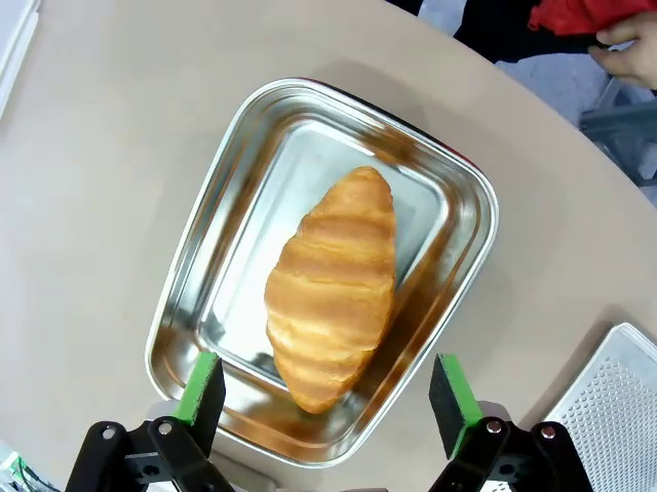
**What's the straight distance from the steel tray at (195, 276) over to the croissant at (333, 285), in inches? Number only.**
3.0

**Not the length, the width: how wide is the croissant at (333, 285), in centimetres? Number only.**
6.6

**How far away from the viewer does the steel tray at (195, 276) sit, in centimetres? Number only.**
19.5

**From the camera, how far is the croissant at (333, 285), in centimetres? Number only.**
17.7

